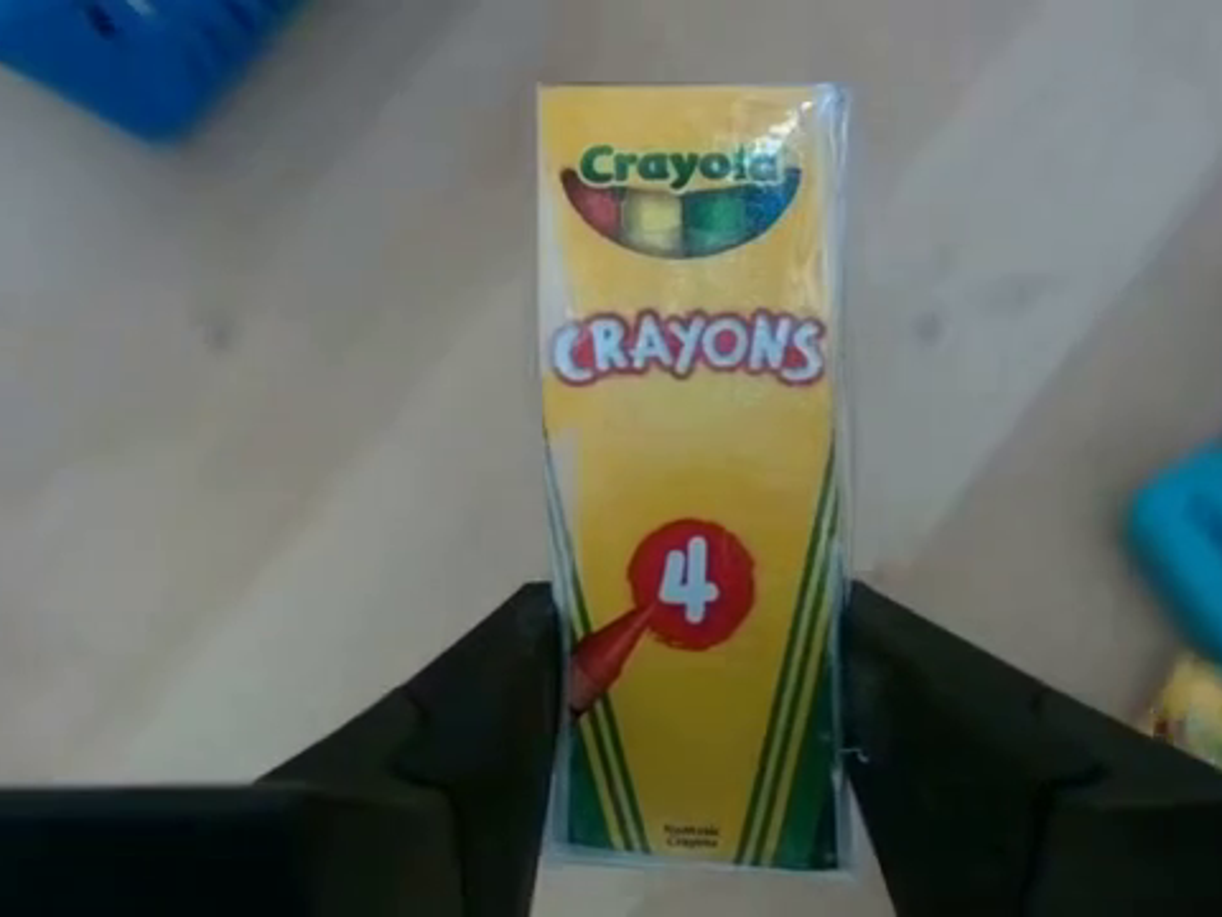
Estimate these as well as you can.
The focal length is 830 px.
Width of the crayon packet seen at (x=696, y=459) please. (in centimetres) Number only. 3.6
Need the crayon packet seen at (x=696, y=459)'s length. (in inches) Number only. 3.8
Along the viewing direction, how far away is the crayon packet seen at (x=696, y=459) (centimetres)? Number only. 10.1
